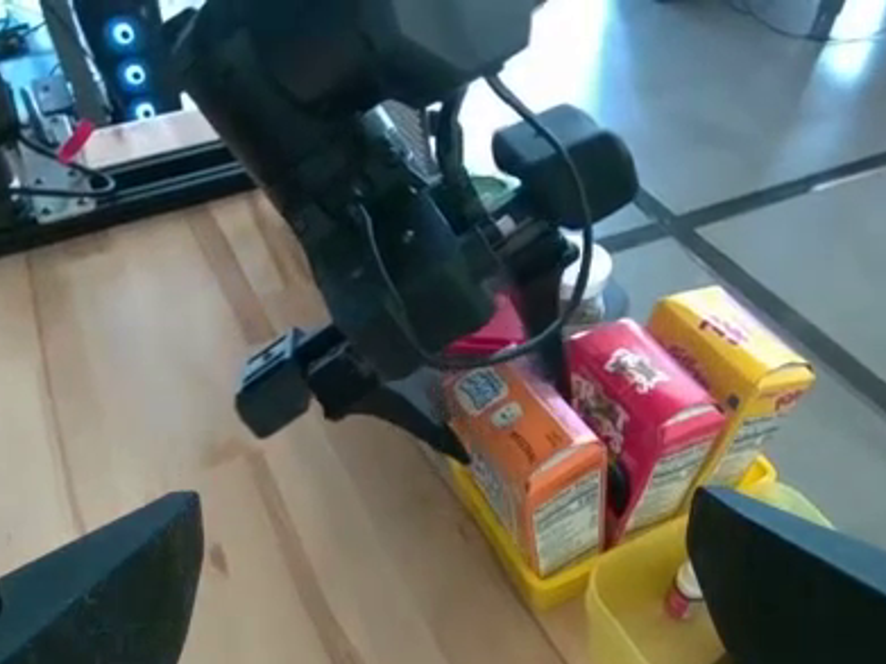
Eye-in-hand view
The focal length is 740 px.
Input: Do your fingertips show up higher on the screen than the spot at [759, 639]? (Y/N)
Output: Y.
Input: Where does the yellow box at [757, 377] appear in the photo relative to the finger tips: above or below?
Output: Above.
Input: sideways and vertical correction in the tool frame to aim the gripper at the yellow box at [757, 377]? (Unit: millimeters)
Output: 156 mm right, then 51 mm down.
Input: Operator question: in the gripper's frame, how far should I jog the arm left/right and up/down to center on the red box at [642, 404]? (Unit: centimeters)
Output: 10.1 cm right, then 6.1 cm down.
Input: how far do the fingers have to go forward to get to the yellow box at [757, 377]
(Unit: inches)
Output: ~8.8 in.
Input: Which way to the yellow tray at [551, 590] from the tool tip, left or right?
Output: Right.
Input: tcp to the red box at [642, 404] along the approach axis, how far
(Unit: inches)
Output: ~8.5 in.
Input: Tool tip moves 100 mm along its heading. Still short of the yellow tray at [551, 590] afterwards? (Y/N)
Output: Y.
